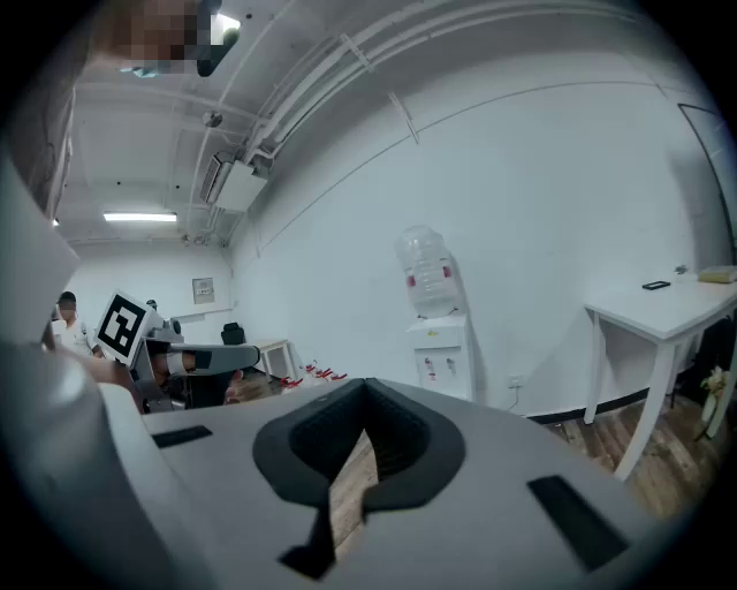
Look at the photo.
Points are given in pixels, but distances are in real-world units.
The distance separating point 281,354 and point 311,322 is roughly 90 centimetres.
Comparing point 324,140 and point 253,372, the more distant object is point 253,372.
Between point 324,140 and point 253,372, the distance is 387 centimetres.
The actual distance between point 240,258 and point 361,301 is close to 311 centimetres.
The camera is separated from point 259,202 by 245 centimetres.
